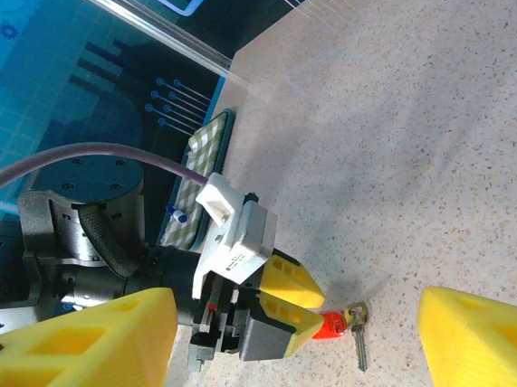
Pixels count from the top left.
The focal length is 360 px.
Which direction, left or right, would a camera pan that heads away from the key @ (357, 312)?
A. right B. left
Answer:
B
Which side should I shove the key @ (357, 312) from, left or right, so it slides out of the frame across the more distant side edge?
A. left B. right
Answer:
B
